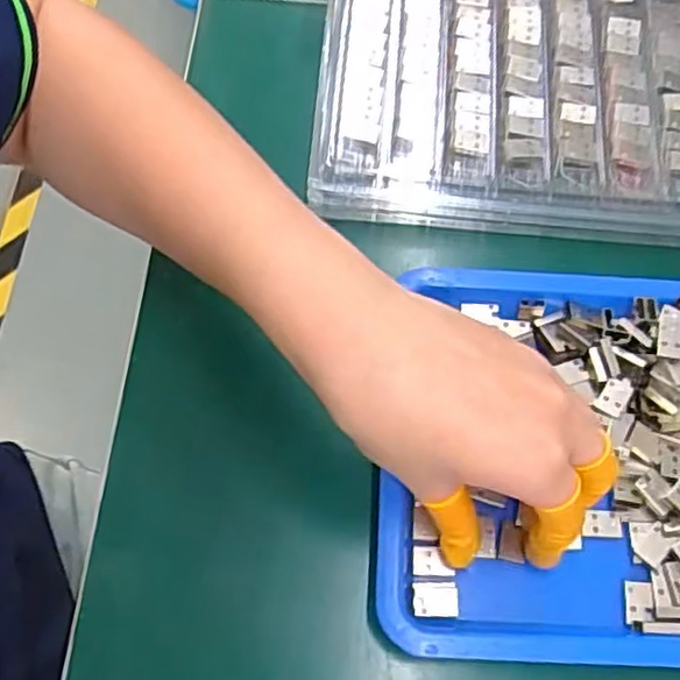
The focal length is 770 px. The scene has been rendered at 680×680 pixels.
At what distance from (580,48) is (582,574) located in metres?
0.28

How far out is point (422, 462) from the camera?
0.26 m

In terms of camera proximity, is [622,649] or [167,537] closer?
[622,649]

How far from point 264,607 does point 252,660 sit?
0.072 feet

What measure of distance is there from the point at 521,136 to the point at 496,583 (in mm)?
224

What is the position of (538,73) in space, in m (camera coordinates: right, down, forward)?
(0.108, -0.143, 0.416)

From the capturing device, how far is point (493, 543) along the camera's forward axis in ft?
1.07

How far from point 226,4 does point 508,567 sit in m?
0.37

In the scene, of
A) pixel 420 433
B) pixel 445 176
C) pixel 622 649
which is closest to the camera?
pixel 420 433

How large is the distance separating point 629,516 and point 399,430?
5.56 inches

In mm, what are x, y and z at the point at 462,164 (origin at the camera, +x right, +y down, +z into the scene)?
(63, -89, 394)

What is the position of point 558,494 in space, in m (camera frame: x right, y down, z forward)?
(0.076, 0.053, 0.260)

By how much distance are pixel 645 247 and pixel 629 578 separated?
0.18 m

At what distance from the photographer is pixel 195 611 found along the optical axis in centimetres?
31.9

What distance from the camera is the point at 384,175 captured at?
387 millimetres

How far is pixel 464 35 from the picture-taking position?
424mm

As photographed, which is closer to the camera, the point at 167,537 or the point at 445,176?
the point at 167,537

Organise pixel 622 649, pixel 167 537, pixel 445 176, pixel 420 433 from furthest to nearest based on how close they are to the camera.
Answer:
pixel 445 176 > pixel 167 537 > pixel 622 649 > pixel 420 433

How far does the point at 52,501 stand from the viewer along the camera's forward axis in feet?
1.64

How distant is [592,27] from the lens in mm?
425

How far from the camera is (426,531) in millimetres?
326

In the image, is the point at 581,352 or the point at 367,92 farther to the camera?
the point at 367,92

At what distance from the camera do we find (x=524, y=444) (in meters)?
0.25
